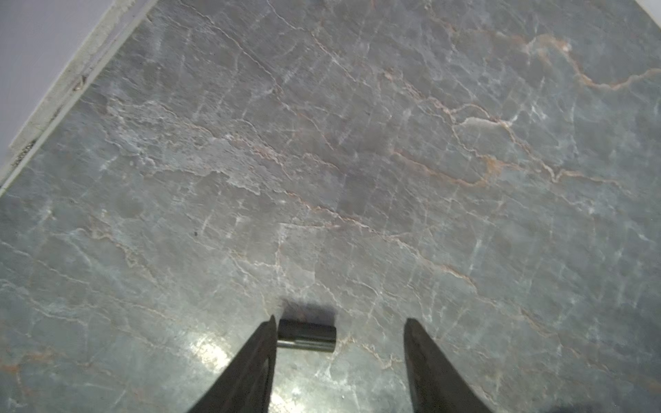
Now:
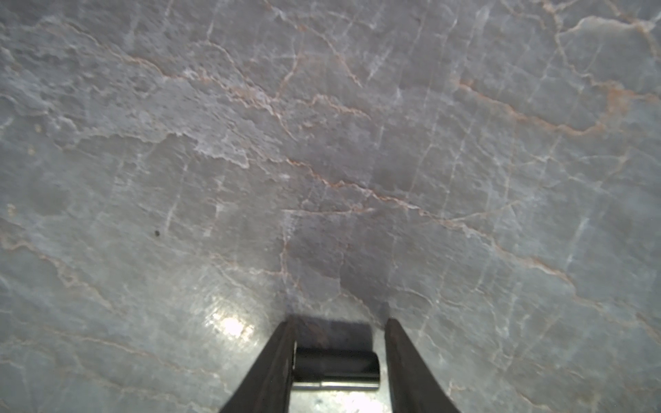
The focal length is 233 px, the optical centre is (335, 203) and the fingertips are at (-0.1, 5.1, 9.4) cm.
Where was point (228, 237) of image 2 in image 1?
[242, 239]
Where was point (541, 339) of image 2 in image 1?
[455, 326]
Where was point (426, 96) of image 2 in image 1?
[373, 157]
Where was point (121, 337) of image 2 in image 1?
[160, 306]
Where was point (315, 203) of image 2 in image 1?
[301, 220]
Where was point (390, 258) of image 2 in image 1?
[349, 260]
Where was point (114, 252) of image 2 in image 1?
[165, 245]
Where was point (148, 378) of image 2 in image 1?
[174, 338]
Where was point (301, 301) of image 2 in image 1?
[287, 286]
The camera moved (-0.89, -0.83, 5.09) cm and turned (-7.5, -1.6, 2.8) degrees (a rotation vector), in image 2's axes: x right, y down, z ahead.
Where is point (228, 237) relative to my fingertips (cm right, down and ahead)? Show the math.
Same point in image 1: (242, 239)
Lens distortion: small
Corrected for the turn = (242, 239) rotated by (7.5, 1.6, -2.8) degrees = (252, 212)
Shift in y = 212 - 237 = -25 px
Pixels from centre = 212 - 203 = 9 px
Depth = (focal length * move down - pixels from centre * move ahead) / shift = (233 * (-0.83) - 9 * 5.09) / (-25) = (-193.39 - 45.81) / (-25) = -239.2 / (-25) = 9.6 cm
Right of the camera = (x - centre x) * depth / focal length = (228 - 335) * 9.6 / 233 = -4.4 cm
Down from the camera = (y - centre y) * depth / focal length = (237 - 203) * 9.6 / 233 = 1.4 cm
Offset = (right, down, depth) - fingertips = (-4.4, 1.4, 9.6) - (-0.1, 5.1, 9.4) = (-4.3, -3.7, 0.2) cm
If I closed now, would that point be between the fingertips? no
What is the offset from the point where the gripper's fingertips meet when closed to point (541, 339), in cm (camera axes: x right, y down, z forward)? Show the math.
Same point in image 1: (455, 326)
Lens distortion: small
Corrected for the turn = (455, 326) rotated by (7.5, 1.6, -2.8) degrees = (461, 285)
Shift in x = 461 - 541 = -80 px
Pixels from centre = 461 - 335 = 126 px
Depth = (focal length * move right - pixels from centre * move ahead) / shift = (233 * (-0.89) - 126 * 5.09) / (-80) = (-207.37 - 641.34) / (-80) = -848.71 / (-80) = 10.6 cm
Right of the camera ≈ 9.4 cm
Down from the camera ≈ 5.9 cm
Offset = (right, down, depth) - fingertips = (9.4, 5.9, 10.6) - (-0.1, 5.1, 9.4) = (9.5, 0.8, 1.2) cm
If I closed now, would that point be between the fingertips? no
